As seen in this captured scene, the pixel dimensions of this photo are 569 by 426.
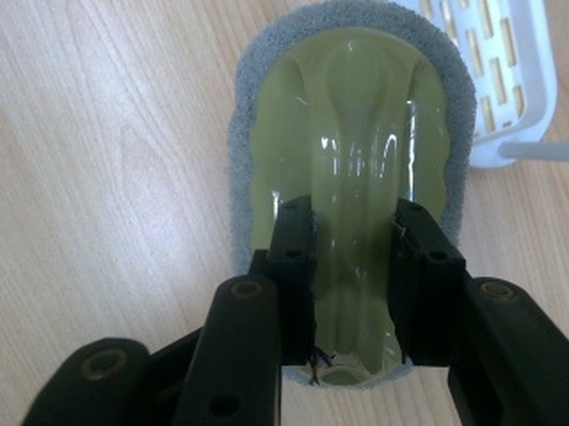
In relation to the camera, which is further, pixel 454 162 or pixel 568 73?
pixel 568 73

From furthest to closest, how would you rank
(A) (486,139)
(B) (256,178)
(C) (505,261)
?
(C) (505,261) → (A) (486,139) → (B) (256,178)

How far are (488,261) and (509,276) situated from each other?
0.055 feet

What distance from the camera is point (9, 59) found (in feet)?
0.580

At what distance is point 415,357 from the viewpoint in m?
0.080

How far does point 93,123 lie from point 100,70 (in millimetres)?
24

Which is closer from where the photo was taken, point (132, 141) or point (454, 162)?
point (454, 162)

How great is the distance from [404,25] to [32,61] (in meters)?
0.161

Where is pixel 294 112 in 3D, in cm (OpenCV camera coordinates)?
(0.3, -2.6, 9.9)

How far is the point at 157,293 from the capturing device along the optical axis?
0.658ft

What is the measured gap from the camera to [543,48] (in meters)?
0.165

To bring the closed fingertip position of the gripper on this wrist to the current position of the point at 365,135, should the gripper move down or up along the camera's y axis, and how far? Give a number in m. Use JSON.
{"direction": "up", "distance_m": 0.025}

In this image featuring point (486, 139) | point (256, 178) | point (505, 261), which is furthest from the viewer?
point (505, 261)

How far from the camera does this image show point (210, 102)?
185mm

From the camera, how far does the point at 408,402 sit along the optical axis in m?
0.223

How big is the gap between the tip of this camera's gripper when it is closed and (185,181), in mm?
104

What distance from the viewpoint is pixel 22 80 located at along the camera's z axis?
0.179 meters

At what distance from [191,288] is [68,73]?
4.52 inches

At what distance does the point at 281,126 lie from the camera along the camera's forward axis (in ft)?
0.339

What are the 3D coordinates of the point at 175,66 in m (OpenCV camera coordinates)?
(-0.050, -0.068, 0.181)

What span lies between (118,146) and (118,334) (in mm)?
95

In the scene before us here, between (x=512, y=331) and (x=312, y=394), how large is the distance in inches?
7.16

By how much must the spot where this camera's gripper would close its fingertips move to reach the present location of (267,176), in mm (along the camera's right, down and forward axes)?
(-21, -17, 0)

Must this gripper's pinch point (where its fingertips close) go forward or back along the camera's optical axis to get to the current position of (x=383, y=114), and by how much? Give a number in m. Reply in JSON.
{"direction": "back", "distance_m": 0.018}

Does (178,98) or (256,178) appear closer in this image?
(256,178)

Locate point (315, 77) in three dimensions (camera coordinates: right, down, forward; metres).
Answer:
(0.008, -0.033, 0.094)

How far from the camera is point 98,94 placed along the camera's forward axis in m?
0.182
